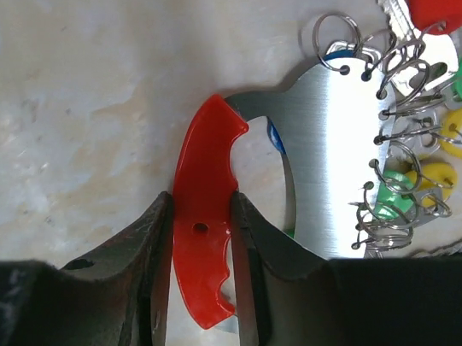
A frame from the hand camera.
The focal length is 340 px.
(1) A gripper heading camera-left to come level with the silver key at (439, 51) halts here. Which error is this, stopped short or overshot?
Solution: Overshot
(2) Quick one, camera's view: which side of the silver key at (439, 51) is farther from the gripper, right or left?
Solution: Right
